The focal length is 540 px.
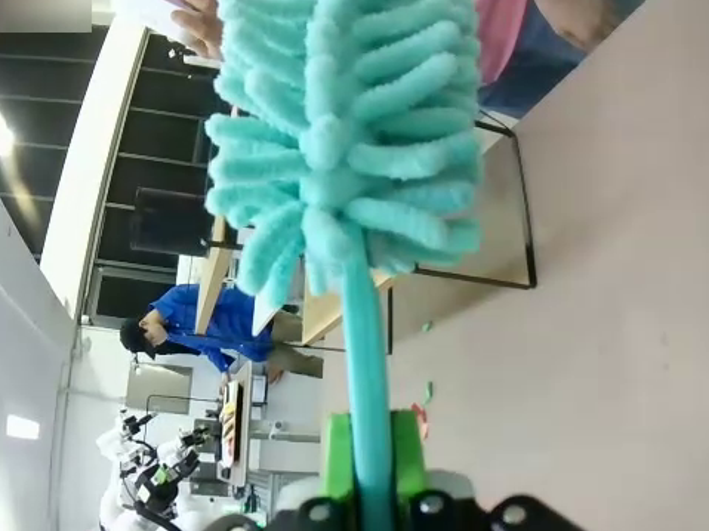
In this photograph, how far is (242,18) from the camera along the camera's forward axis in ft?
0.407

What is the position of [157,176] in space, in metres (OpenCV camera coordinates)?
(-2.606, -1.216, 6.803)

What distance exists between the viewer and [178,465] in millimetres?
1070

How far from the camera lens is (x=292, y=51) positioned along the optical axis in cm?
12.4

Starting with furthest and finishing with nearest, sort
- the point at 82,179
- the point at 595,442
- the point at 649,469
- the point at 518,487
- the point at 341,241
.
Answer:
the point at 82,179
the point at 518,487
the point at 595,442
the point at 649,469
the point at 341,241

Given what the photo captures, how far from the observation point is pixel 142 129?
6.823 meters

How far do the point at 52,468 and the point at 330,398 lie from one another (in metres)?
5.367

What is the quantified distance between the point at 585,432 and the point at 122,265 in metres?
6.723

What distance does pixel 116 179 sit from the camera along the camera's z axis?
656.6 centimetres

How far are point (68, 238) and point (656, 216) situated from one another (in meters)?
6.533

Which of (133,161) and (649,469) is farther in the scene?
(133,161)

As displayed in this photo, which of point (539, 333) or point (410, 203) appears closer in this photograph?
point (410, 203)

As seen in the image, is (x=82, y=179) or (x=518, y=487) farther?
(x=82, y=179)

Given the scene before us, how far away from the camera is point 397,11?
0.394 feet

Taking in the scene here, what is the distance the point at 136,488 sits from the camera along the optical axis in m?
1.018

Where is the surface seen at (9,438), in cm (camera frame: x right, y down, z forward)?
(-288.1, 143.9, 370.4)

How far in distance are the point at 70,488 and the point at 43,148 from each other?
414.7 cm

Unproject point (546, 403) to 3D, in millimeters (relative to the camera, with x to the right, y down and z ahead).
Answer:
(203, 140, 527)

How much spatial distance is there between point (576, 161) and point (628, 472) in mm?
313

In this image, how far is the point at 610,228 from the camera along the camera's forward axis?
476mm

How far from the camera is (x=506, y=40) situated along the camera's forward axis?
66.0cm

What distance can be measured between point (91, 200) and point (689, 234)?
6.649 metres

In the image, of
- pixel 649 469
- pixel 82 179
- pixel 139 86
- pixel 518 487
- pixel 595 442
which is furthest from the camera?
pixel 139 86
